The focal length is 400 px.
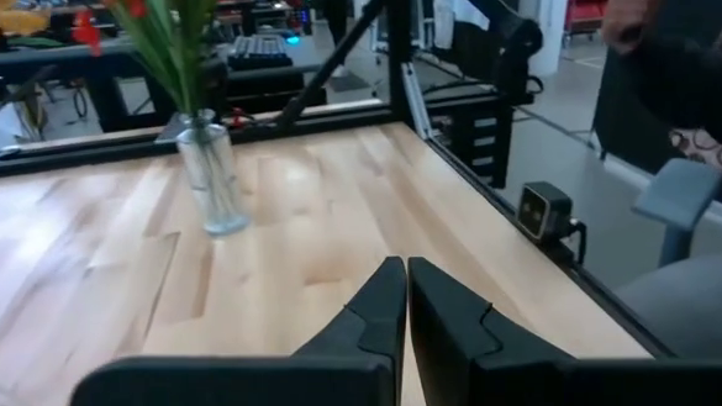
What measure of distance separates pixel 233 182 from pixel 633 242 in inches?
73.76

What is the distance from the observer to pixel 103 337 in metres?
0.330

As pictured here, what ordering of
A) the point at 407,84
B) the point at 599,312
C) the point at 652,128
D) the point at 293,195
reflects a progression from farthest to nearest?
the point at 652,128 → the point at 407,84 → the point at 293,195 → the point at 599,312

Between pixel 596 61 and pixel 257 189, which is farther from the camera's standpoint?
pixel 596 61

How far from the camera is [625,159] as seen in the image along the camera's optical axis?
2352 mm

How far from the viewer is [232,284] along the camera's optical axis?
1.241 feet

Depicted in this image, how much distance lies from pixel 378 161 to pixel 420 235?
208 millimetres

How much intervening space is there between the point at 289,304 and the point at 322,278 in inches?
1.67

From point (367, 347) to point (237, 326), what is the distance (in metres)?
0.300

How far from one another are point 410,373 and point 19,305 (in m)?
0.365

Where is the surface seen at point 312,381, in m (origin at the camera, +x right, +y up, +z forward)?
(-0.004, -0.016, 0.035)

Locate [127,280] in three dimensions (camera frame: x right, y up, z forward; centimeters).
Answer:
(-22.9, -7.6, 39.4)

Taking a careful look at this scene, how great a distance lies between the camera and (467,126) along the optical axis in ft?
2.592

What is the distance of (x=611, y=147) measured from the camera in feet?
8.094

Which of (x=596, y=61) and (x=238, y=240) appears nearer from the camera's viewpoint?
(x=238, y=240)

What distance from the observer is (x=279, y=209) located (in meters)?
0.501

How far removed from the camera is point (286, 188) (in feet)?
1.799

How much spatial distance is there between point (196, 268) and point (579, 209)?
2046mm

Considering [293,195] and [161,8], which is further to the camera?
[293,195]

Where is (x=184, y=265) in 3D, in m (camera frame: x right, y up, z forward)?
(-0.180, -0.064, 0.410)

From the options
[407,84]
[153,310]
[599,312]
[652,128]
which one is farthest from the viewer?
[652,128]

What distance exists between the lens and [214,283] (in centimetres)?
38.2

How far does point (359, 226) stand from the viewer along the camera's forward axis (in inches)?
17.78
